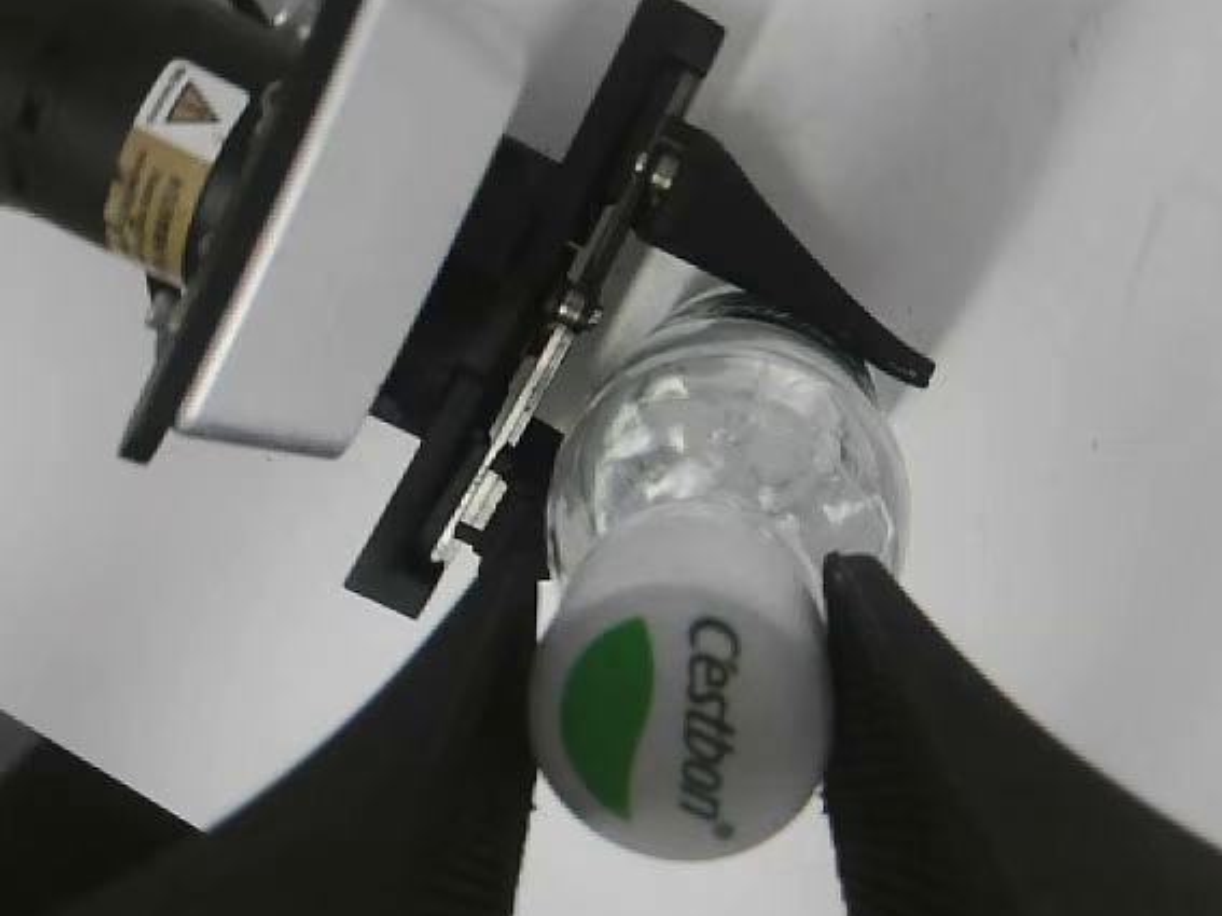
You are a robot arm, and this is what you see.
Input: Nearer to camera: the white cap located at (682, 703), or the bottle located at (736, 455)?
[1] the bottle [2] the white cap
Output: 2
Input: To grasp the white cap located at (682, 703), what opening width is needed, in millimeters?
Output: 30 millimeters
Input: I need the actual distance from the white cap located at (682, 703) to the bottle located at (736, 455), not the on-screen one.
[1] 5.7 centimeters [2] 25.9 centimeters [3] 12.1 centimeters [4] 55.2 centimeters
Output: 1
